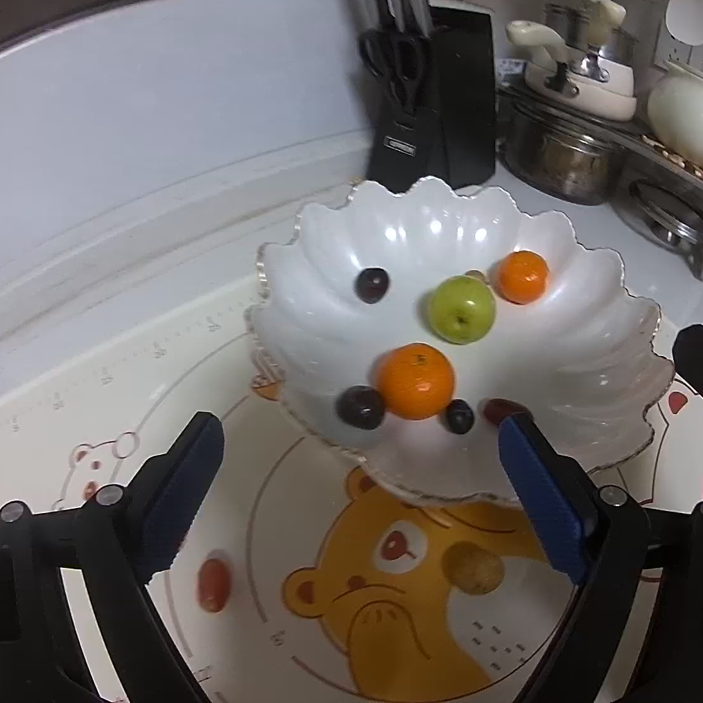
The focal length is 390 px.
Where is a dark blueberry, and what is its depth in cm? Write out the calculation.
Position in the image: (360, 405)
Opposite edges: (336, 407), (385, 407)
Span in pixels = 385 − 336 = 49 px
Actual span ≈ 2.8 cm
Depth = focal length × actual span ÷ span in pixels = 390 × 2.8 ÷ 49 = 22.3 cm
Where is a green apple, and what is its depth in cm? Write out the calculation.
Position in the image: (461, 305)
Opposite edges: (426, 309), (495, 309)
Span in pixels = 495 − 426 = 69 px
Actual span ≈ 4.8 cm
Depth = focal length × actual span ÷ span in pixels = 390 × 4.8 ÷ 69 = 27.1 cm
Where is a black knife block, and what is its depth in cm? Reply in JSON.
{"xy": [447, 140], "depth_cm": 38.2}
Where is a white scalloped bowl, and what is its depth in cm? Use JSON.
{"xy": [573, 354], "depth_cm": 27.0}
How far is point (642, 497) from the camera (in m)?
0.195
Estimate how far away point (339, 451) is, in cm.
16.4
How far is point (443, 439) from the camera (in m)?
0.225
